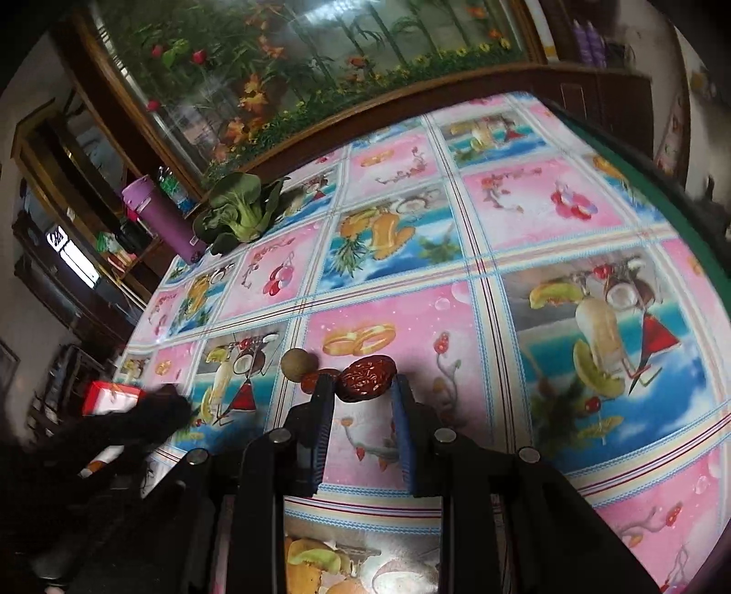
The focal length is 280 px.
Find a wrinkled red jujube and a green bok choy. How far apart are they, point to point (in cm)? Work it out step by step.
Wrinkled red jujube: pixel (368, 377), depth: about 11.6 cm
Green bok choy: pixel (242, 213), depth: about 34.3 cm
Gap across the image: about 22.9 cm
Depth gap = 34.3 - 11.6 = 22.7 cm
Total distance = sqrt(gap across the image^2 + depth gap^2) = sqrt(22.9^2 + 22.7^2) = 32.2 cm
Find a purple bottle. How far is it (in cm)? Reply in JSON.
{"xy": [169, 220], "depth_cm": 41.7}
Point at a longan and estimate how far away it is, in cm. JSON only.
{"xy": [298, 364], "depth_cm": 17.1}
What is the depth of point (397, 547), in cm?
9.5
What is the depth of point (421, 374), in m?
0.149
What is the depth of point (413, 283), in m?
0.191
